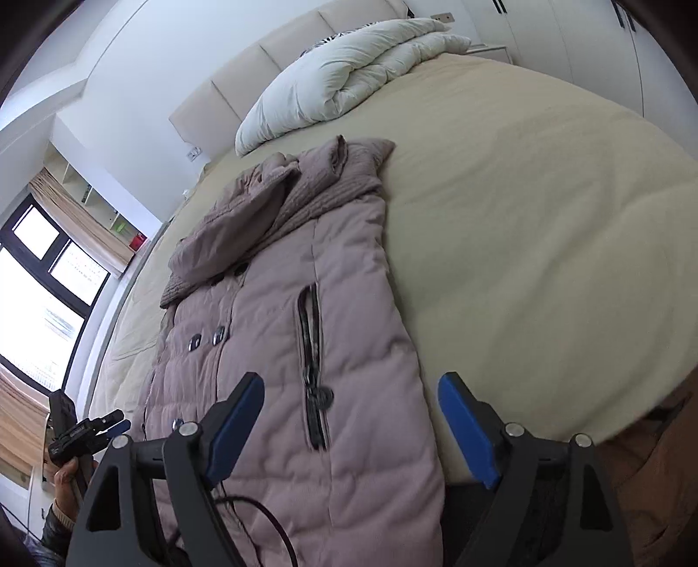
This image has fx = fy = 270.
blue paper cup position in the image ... Not visible.
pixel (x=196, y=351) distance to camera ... 0.294 metres.
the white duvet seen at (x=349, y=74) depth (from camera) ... 0.616 metres.
